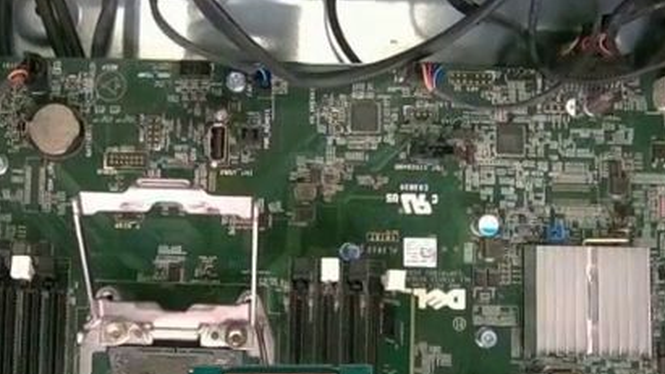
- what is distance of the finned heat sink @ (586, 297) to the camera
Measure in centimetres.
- 23.9 centimetres.
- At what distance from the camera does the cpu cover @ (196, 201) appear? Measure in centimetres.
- 24.8 centimetres.
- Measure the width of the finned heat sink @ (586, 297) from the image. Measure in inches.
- 1.8 inches.
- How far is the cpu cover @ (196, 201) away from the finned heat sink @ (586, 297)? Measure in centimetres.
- 15.1 centimetres.
